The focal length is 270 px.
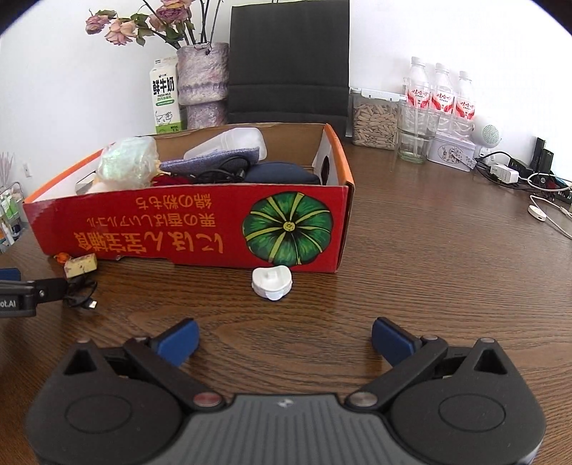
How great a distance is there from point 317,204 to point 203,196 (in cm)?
7.2

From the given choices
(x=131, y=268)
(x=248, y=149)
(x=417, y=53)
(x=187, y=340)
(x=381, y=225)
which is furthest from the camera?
(x=417, y=53)

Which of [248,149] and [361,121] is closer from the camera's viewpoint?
[248,149]

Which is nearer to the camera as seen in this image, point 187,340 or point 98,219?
point 187,340

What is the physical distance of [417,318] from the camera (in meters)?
0.16

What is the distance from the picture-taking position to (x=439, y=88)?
1.408 feet

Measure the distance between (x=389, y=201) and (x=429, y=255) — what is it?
0.349 feet

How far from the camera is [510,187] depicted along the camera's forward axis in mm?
397

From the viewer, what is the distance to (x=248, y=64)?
17.35 inches

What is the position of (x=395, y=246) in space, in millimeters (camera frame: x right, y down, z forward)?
(99, -11, 227)

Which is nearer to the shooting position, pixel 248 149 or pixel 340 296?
pixel 340 296

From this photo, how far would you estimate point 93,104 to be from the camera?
634 millimetres

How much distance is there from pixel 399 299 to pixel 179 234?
165mm

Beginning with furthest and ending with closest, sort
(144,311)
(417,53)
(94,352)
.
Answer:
(417,53) → (144,311) → (94,352)

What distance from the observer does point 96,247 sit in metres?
0.20

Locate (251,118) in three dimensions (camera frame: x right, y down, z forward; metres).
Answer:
(-0.075, -0.299, 0.510)

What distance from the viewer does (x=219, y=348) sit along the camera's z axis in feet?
0.48

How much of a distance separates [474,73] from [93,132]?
120.8cm

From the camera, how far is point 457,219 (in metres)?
0.27

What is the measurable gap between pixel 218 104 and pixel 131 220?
0.48 m

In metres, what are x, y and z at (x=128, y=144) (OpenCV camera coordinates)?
(-0.151, -0.109, 0.204)

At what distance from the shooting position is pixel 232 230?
0.581 feet

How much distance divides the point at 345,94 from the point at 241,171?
34.6 cm
